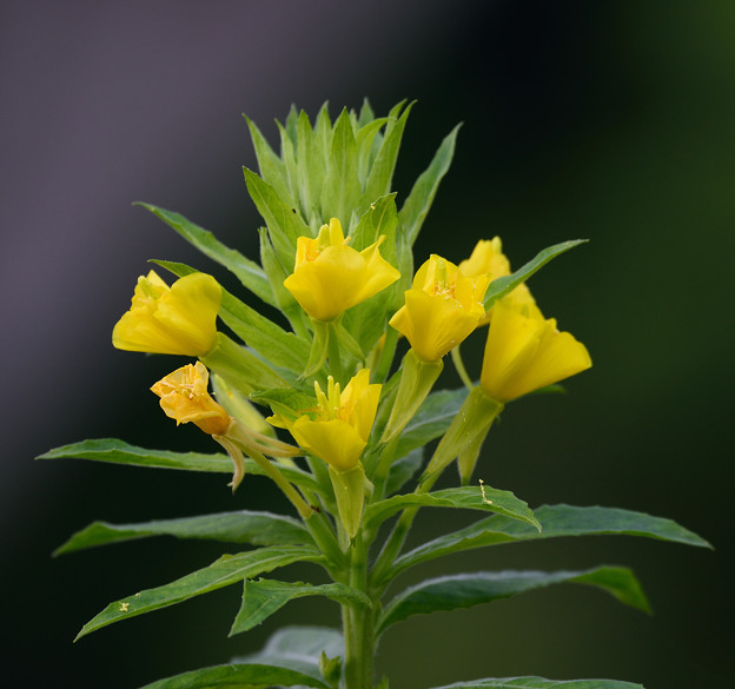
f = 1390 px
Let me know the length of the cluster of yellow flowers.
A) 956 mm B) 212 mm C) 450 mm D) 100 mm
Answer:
D) 100 mm
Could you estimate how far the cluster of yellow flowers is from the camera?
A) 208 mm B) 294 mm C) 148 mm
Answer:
B) 294 mm
